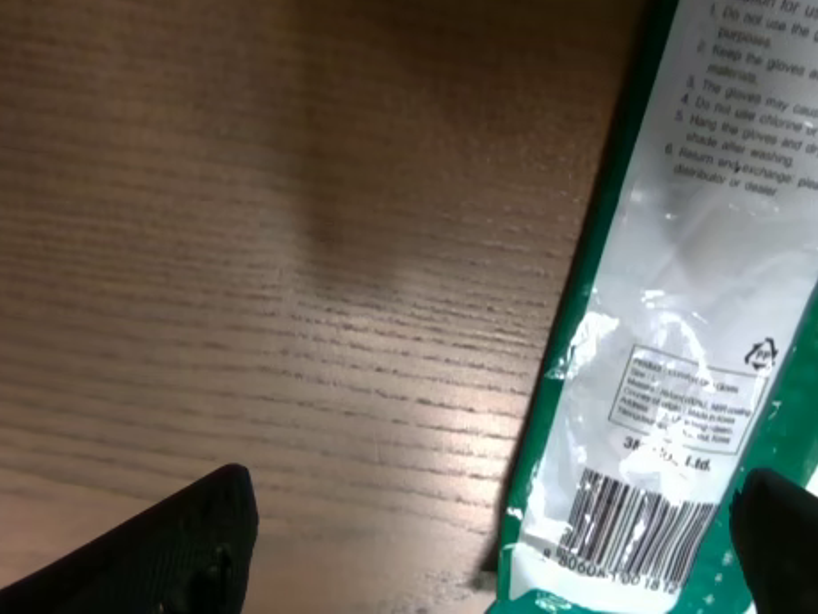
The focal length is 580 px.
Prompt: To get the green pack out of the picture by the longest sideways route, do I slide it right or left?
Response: left

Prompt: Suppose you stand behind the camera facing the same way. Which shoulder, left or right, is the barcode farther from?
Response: left

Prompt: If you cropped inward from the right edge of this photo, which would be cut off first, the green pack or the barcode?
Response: the green pack

